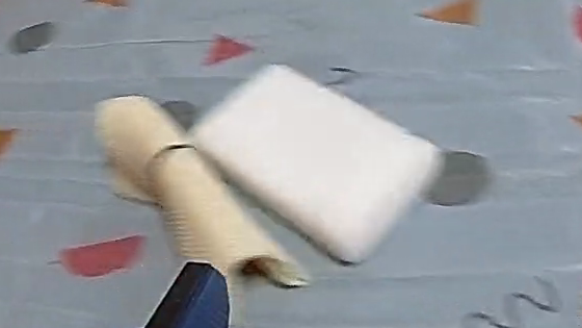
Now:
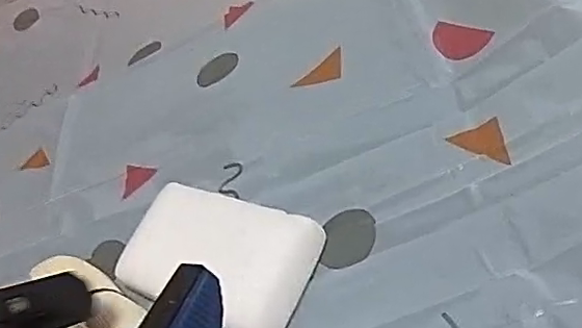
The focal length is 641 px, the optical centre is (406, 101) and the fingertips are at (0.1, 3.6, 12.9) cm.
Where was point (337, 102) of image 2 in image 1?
[464, 46]
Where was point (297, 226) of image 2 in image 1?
[416, 148]
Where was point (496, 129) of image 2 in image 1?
out of view
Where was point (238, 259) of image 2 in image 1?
[344, 164]
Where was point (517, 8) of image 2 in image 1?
out of view
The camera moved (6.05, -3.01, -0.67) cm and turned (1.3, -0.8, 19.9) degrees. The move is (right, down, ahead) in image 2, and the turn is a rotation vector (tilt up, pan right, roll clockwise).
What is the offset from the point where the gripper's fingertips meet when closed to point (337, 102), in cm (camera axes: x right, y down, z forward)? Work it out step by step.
Match in image 1: (464, 46)
Lens distortion: small
With the camera's turn undone = (464, 46) rotated by (-1.3, 0.8, -19.9) degrees = (453, 42)
Parallax in x = 453 - 337 = 116 px
Pixels from centre = 453 - 406 = 47 px
Depth = (focal length * move right - pixels from centre * move ahead) / parallax = (641 * 6.05 - 47 * (-0.67)) / 116 = (3878.05 - (-31.49)) / 116 = 3909.54 / 116 = 33.7 cm
Right of the camera = (x - centre x) * depth / focal length = (337 - 406) * 33.7 / 641 = -3.6 cm
Down from the camera = (y - centre y) * depth / focal length = (102 - 101) * 33.7 / 641 = 0.1 cm
Offset = (right, down, depth) - fingertips = (-3.6, 0.1, 33.7) - (0.1, 3.6, 12.9) = (-3.7, -3.5, 20.8) cm
Is that point where the fingertips would close? no
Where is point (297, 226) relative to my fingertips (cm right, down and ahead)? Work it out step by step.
Match in image 1: (416, 148)
Lens distortion: small
With the camera's turn undone = (416, 148) rotated by (-1.3, 0.8, -19.9) degrees = (443, 155)
Parallax in x = 443 - 297 = 146 px
Pixels from centre = 443 - 406 = 37 px
Depth = (focal length * move right - pixels from centre * move ahead) / parallax = (641 * 6.05 - 37 * (-0.67)) / 146 = (3878.05 - (-24.79)) / 146 = 3902.84 / 146 = 26.7 cm
Right of the camera ≈ -4.7 cm
Down from the camera ≈ 5.3 cm
Offset = (right, down, depth) - fingertips = (-4.7, 5.3, 26.7) - (0.1, 3.6, 12.9) = (-4.8, 1.7, 13.8) cm
Is that point where the fingertips would close? no
